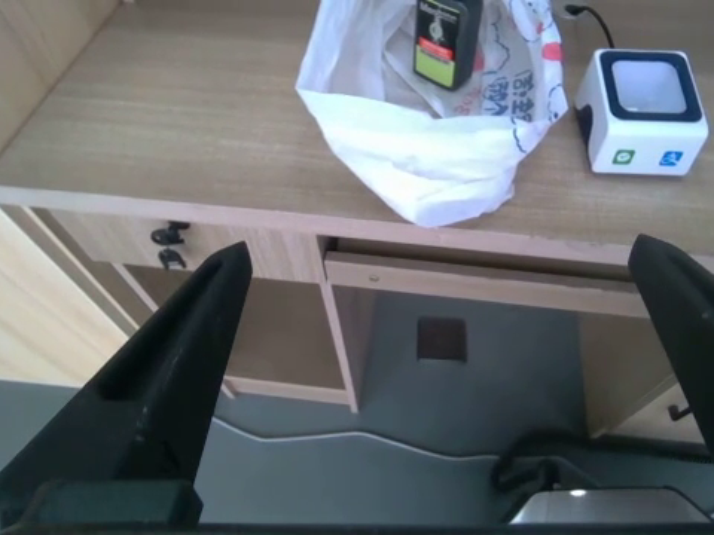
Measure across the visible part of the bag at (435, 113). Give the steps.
Physical size ≈ 22.3 cm
Edge pixels: (311, 113), (563, 113)
Size in pixels = 563 − 311 = 252 px
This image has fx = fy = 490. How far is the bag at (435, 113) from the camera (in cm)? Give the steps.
Distance = focal length × physical size / size in pixels = 490 × 22.3 / 252 = 43.4 cm
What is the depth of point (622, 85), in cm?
46.4
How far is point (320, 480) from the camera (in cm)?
100.2
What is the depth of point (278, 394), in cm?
107.1
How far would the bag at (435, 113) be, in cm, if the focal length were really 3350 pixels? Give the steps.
Distance = focal length × physical size / size in pixels = 3350 × 22.3 / 252 = 296.4 cm
